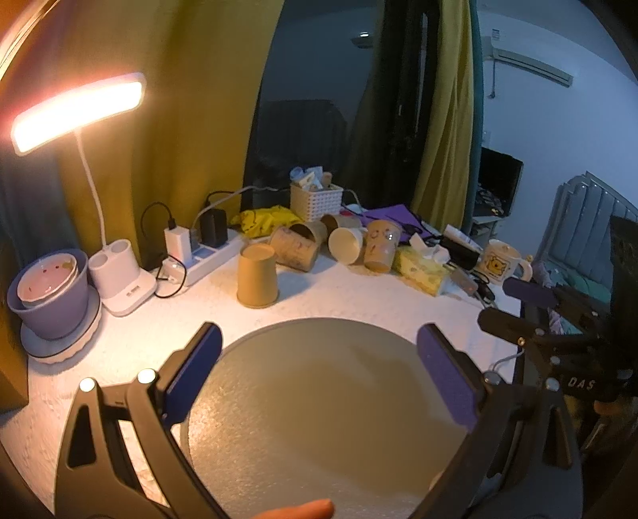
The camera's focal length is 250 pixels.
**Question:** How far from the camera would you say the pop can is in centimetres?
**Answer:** Pop can not visible.

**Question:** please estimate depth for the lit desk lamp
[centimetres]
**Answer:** 29.8 centimetres.

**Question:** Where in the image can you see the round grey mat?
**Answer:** (319, 419)

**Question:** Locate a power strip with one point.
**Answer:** (207, 256)

